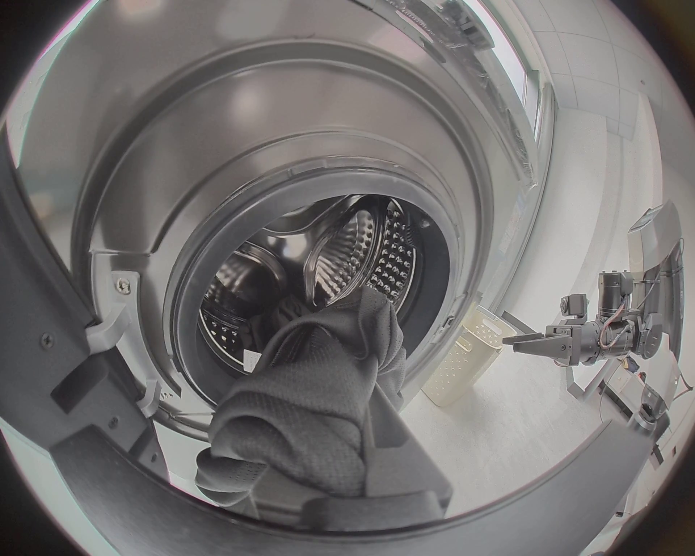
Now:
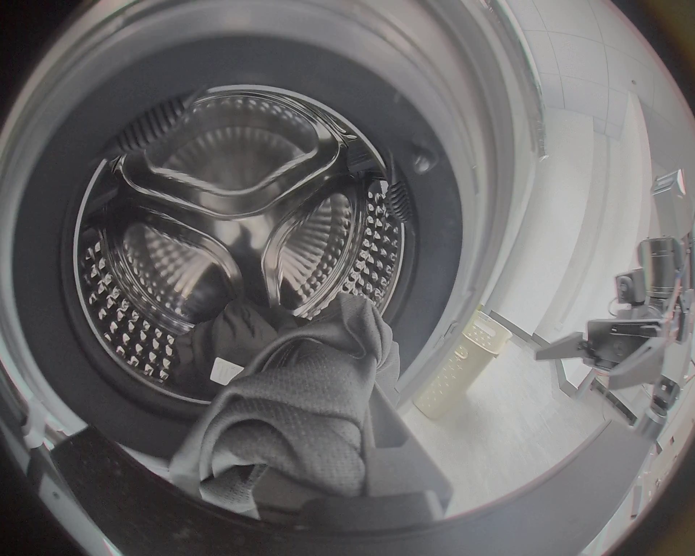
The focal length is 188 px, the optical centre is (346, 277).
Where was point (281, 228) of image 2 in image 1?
[318, 242]
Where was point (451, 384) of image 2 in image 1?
[457, 374]
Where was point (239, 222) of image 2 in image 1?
[287, 238]
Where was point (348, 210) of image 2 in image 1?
[371, 222]
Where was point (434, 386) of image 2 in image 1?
[442, 376]
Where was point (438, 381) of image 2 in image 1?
[446, 372]
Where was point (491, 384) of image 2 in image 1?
[498, 380]
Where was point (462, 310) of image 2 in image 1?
[456, 308]
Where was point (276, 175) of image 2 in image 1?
[316, 202]
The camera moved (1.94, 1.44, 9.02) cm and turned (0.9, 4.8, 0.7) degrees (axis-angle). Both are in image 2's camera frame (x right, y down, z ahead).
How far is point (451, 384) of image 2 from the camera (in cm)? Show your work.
Same point in image 1: (457, 374)
Lens distortion: too large to triangulate
Estimated depth ≈ 48.3 cm
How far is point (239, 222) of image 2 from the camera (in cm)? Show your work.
Same point in image 1: (287, 238)
Lens distortion: too large to triangulate
Estimated depth ≈ 27.8 cm
